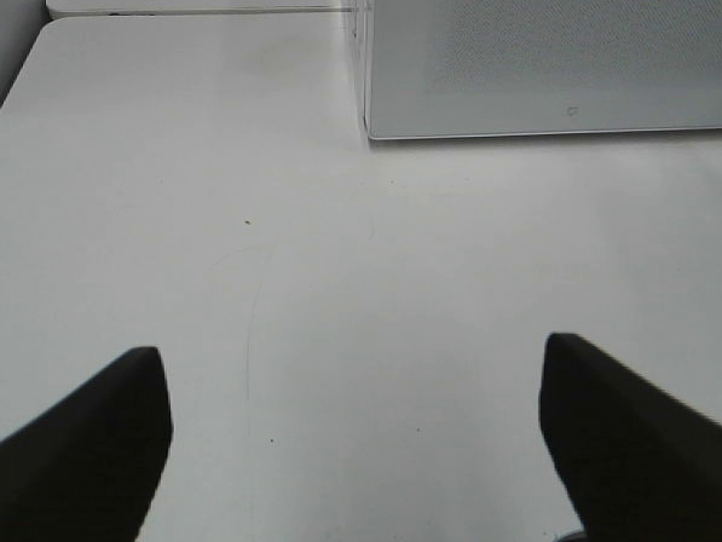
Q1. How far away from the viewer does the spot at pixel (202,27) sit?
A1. 67.8 centimeters.

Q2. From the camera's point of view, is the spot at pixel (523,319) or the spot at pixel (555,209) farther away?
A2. The spot at pixel (555,209).

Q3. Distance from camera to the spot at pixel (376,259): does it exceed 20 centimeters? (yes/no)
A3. Yes.

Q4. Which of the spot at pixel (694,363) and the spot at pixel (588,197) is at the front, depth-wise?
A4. The spot at pixel (694,363).

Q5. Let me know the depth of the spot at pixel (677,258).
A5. 46.6 centimeters.

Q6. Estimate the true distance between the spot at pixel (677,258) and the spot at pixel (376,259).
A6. 23.2 centimeters.

